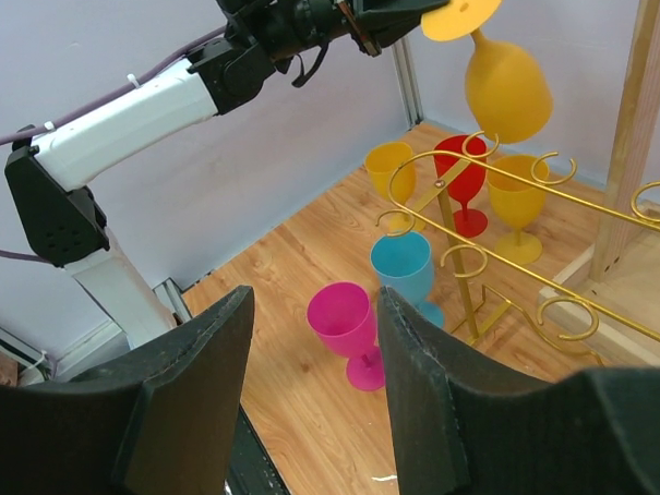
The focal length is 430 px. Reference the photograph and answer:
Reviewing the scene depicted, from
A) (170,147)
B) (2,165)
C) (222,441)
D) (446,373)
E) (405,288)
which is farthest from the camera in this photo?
(170,147)

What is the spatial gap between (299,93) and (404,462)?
0.897 metres

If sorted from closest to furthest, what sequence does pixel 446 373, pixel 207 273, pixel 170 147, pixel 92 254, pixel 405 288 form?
pixel 446 373 < pixel 92 254 < pixel 405 288 < pixel 170 147 < pixel 207 273

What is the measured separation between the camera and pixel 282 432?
628mm

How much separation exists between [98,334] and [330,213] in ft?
1.828

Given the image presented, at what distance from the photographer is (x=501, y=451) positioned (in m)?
0.052

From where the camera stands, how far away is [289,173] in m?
0.994

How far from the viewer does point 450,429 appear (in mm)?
62

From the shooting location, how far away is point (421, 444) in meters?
0.081

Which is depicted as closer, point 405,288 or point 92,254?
point 92,254

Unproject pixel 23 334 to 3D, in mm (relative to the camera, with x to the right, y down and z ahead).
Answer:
(-607, 172, 838)

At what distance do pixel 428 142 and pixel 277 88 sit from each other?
0.368 meters

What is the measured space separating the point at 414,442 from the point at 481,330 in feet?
1.832

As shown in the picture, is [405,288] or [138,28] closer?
[405,288]

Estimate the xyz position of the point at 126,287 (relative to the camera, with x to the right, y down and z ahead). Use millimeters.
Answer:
(-255, 50, 529)

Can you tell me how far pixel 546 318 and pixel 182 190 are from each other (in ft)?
2.314

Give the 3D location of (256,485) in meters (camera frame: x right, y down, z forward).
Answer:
(-0.101, 0.330, 0.587)

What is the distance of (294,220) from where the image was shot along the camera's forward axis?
954 mm

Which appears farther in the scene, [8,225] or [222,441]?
[8,225]

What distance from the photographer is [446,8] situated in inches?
14.70

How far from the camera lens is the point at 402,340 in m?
0.100

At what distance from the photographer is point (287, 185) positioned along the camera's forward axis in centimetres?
100.7

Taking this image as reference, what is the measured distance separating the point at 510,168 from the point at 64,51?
2.331 feet
